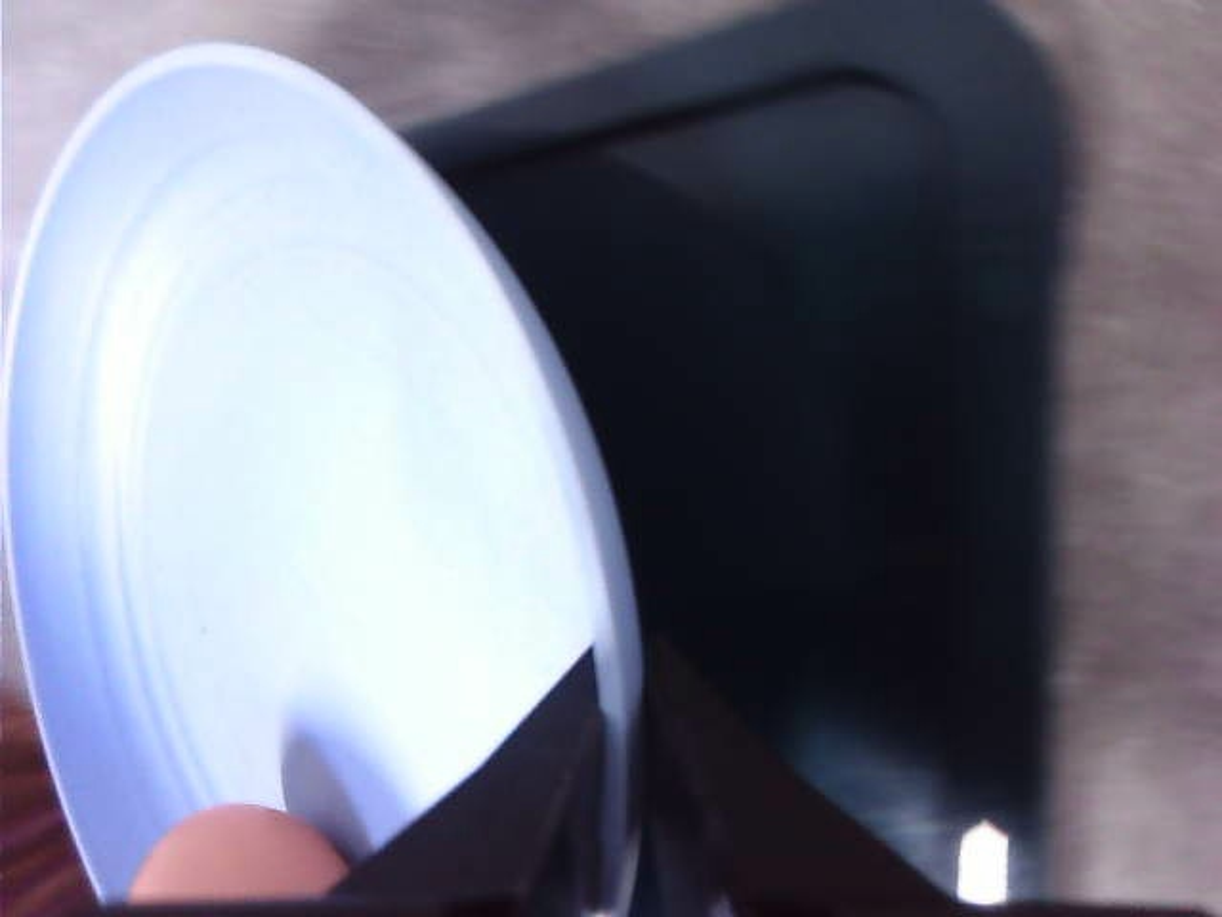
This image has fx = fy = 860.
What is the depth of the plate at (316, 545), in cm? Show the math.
True size ≈ 15.1 cm
Opposite edges: (302, 67), (331, 833)
Apparent size = √((331 - 302)² + (833 - 67)²) = 767 px
Distance = focal length · true size / apparent size = 860 · 15.1 / 767 = 16.9 cm
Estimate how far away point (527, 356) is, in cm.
9.5
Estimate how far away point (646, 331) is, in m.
0.135
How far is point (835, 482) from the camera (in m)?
0.120
